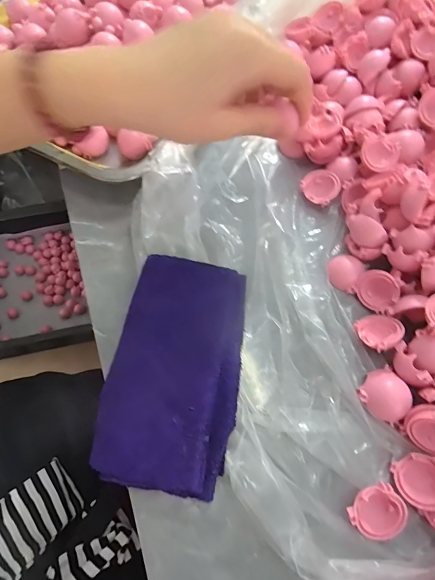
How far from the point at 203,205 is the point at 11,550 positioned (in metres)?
0.317

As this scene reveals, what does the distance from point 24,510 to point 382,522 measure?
0.944 ft

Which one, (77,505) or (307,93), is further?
(77,505)

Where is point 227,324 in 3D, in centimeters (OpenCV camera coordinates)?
(0.7, 2.4, 23.6)

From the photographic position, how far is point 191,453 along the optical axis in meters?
0.209

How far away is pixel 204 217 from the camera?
287 mm

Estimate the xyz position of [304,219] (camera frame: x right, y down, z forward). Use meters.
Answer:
(0.075, -0.061, 0.294)

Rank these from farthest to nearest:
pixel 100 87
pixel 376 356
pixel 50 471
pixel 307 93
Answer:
pixel 50 471 → pixel 376 356 → pixel 307 93 → pixel 100 87

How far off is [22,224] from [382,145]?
107.7 centimetres

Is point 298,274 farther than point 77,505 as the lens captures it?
No

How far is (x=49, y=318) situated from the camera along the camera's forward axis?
1002 mm

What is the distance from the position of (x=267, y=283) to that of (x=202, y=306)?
0.192 ft

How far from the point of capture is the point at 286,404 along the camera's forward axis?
231mm

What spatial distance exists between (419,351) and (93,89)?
257mm

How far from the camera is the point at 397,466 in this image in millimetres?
214

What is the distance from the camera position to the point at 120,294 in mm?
261

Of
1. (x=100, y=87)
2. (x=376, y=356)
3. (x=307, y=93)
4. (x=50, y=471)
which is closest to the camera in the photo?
(x=100, y=87)

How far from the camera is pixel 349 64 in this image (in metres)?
0.321

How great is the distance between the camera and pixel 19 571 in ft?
0.861

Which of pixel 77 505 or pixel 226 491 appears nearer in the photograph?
pixel 226 491

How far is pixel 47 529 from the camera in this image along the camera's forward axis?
0.995 feet

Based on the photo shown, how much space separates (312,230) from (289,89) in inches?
4.51

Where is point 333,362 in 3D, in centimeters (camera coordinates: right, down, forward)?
(7.9, 5.0, 23.3)
